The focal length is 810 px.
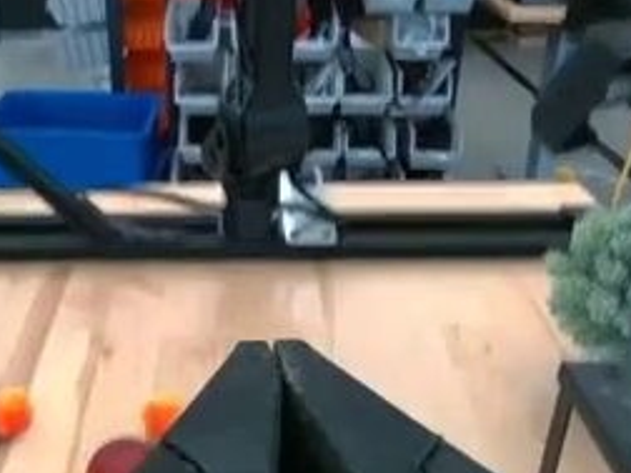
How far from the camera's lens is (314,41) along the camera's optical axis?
237.3cm

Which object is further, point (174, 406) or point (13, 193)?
point (13, 193)

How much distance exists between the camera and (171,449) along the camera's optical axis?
7.1cm

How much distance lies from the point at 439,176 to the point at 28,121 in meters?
1.346

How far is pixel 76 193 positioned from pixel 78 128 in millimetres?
1932

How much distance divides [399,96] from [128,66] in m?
0.997

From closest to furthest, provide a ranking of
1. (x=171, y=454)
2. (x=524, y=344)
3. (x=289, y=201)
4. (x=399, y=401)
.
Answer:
(x=171, y=454) < (x=399, y=401) < (x=524, y=344) < (x=289, y=201)

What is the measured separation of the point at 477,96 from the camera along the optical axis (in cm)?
382.8

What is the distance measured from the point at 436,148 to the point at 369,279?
1.826m

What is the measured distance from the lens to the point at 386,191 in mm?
940

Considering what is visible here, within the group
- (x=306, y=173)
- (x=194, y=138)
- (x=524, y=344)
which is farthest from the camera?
(x=194, y=138)

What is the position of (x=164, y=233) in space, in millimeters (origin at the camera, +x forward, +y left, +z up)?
(787, 151, 3)

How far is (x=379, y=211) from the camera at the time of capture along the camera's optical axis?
87.3cm

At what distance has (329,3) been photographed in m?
2.363

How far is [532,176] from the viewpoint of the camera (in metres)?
2.853

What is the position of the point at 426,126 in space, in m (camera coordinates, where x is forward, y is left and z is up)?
(2.523, -0.326, 0.334)

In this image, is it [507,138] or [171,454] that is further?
[507,138]

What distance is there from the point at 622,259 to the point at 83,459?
1.264 ft

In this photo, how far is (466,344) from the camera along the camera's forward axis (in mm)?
687

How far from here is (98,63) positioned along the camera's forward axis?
2838 millimetres

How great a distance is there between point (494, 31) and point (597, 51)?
4711mm

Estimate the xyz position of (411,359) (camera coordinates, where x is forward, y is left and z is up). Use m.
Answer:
(0.664, -0.074, -0.098)

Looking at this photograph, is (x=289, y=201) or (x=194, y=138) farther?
(x=194, y=138)
